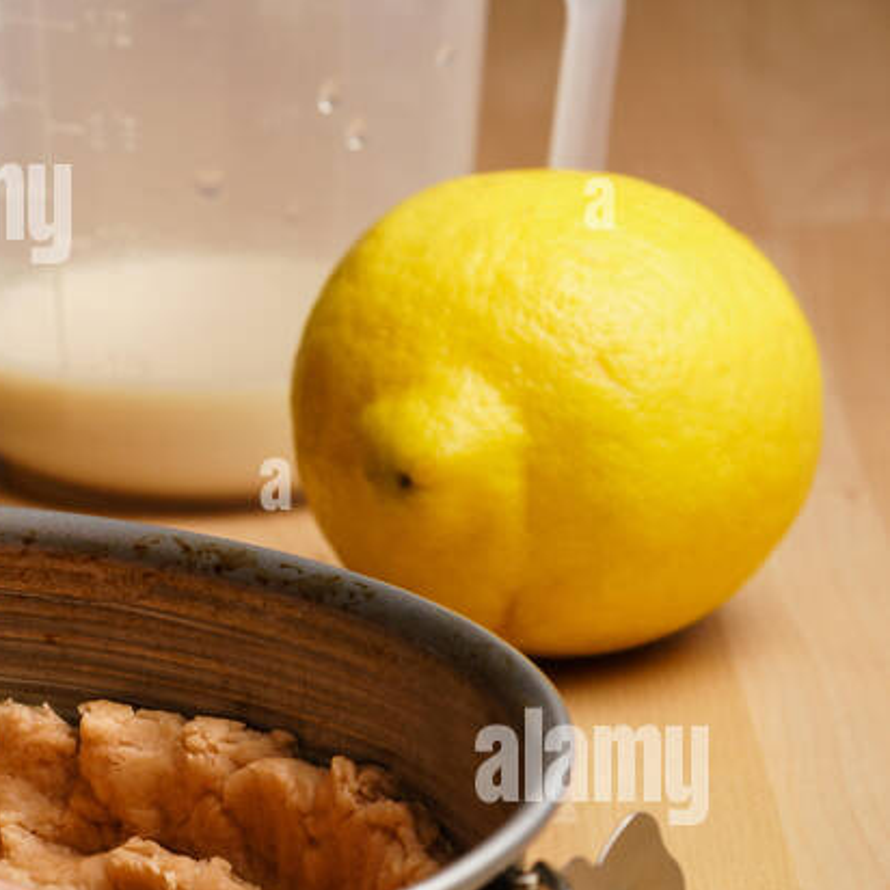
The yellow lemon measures 8 centimeters across.
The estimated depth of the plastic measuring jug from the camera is 89 centimeters.
